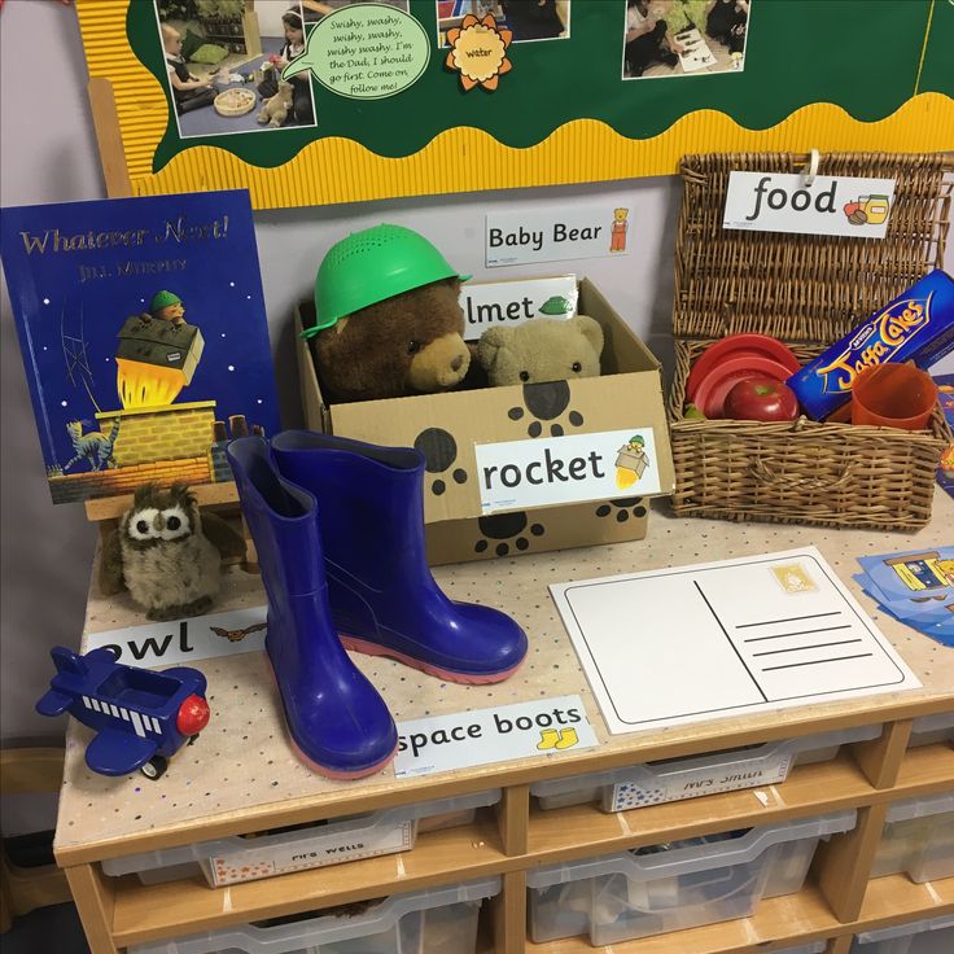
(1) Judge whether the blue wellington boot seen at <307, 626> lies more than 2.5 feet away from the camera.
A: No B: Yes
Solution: B
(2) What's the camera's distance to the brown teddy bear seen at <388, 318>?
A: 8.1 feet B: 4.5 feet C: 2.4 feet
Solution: B
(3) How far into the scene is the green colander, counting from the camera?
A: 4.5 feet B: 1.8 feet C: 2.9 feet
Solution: A
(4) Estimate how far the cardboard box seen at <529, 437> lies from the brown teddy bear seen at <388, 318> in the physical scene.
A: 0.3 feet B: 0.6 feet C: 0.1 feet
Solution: B
